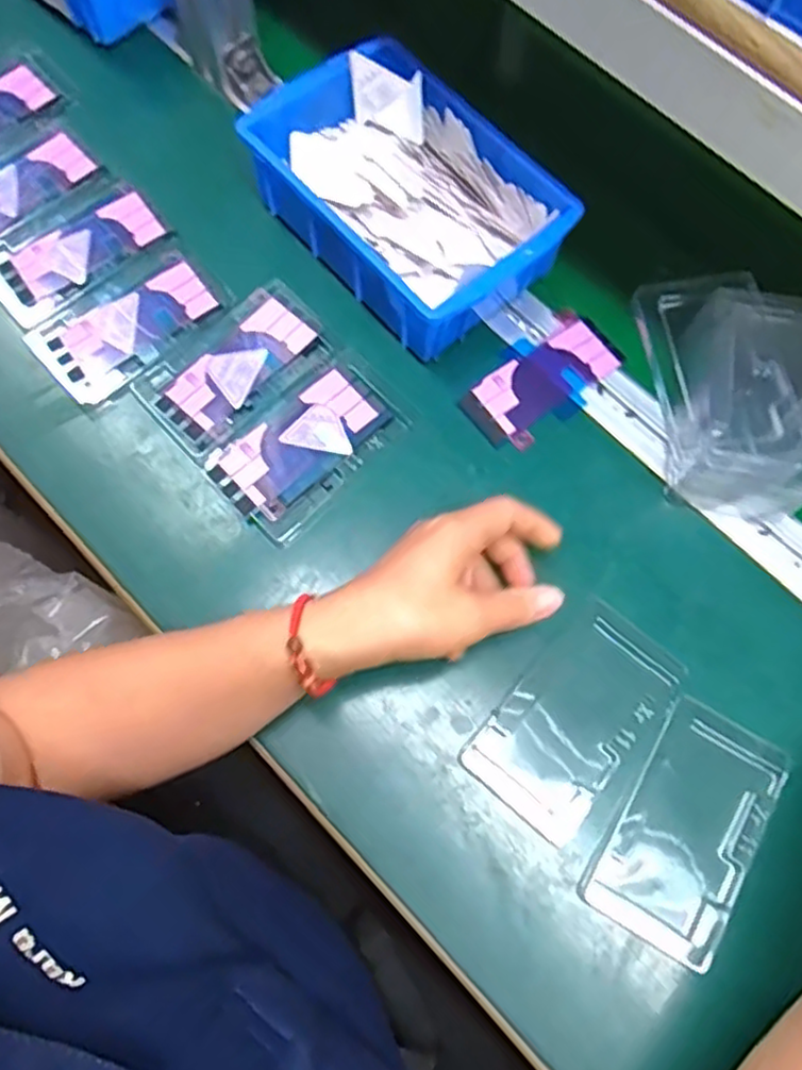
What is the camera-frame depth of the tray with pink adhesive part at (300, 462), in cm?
46.9
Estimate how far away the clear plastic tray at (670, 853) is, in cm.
40.5
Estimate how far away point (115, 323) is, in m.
0.490
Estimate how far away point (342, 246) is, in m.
0.467
